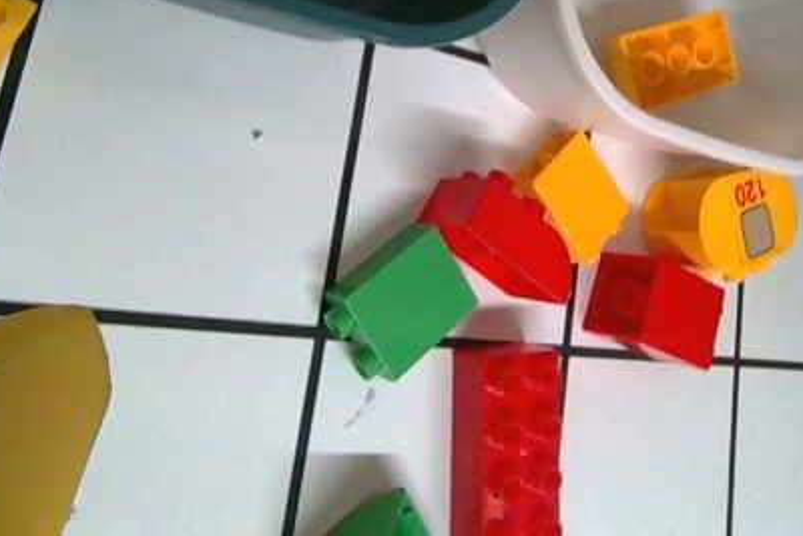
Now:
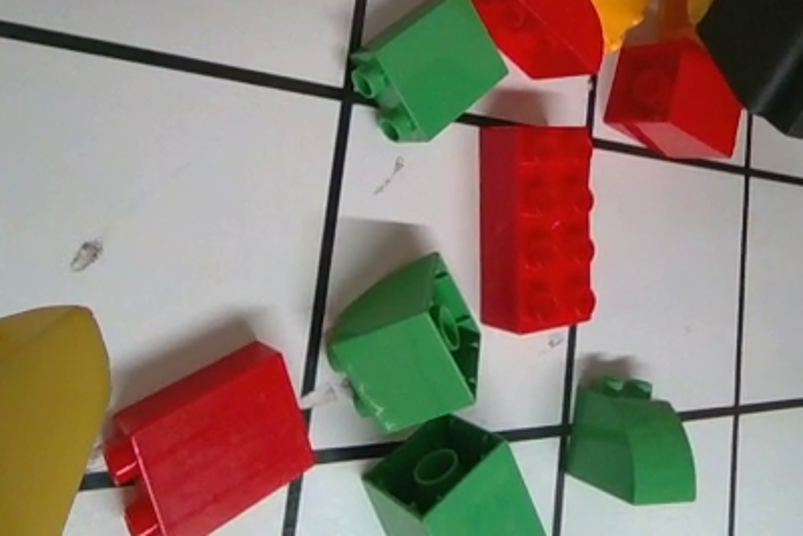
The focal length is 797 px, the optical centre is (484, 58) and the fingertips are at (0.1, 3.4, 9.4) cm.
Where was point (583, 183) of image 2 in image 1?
[550, 411]
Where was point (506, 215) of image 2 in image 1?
[473, 447]
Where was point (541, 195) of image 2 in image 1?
[507, 426]
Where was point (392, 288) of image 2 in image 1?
[356, 526]
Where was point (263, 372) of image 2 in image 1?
out of view
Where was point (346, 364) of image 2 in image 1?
out of view
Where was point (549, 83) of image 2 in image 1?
[524, 300]
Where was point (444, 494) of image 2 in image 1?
out of view
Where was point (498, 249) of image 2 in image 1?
[466, 480]
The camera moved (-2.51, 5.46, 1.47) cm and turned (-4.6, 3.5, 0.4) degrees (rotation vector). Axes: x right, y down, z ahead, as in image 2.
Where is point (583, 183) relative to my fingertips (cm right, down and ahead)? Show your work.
Match in image 1: (550, 411)
Lens distortion: small
Corrected for the turn = (550, 411) rotated by (4.6, -3.5, -0.4) degrees = (502, 336)
Disparity in y = 336 - 183 = 153 px
Pixels from centre = 336 - 58 = 278 px
Depth = (focal length * move down - pixels from centre * move ahead) / disparity = (797 * 5.46 - 278 * 1.47) / 153 = (4351.62 - 408.66) / 153 = 3942.96 / 153 = 25.8 cm
Right of the camera = (x - centre x) * depth / focal length = (583 - 484) * 25.8 / 797 = 3.2 cm
Down from the camera = (y - centre y) * depth / focal length = (183 - 58) * 25.8 / 797 = 4.0 cm
From the fingertips = (right, down, depth) - fingertips = (3.2, 4.0, 25.8) - (0.1, 3.4, 9.4) = (3.1, 0.6, 16.4) cm
Between the fingers? no
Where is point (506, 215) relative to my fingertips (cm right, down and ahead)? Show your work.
Match in image 1: (473, 447)
Lens distortion: small
Corrected for the turn = (473, 447) rotated by (4.6, -3.5, -0.4) degrees = (428, 372)
Disparity in y = 372 - 215 = 157 px
Pixels from centre = 372 - 58 = 314 px
Depth = (focal length * move down - pixels from centre * move ahead) / disparity = (797 * 5.46 - 314 * 1.47) / 157 = (4351.62 - 461.58) / 157 = 3890.04 / 157 = 24.8 cm
Right of the camera = (x - centre x) * depth / focal length = (506 - 484) * 24.8 / 797 = 0.7 cm
Down from the camera = (y - centre y) * depth / focal length = (215 - 58) * 24.8 / 797 = 4.9 cm
From the fingertips = (right, down, depth) - fingertips = (0.7, 4.9, 24.8) - (0.1, 3.4, 9.4) = (0.6, 1.5, 15.4) cm
Between the fingers? no
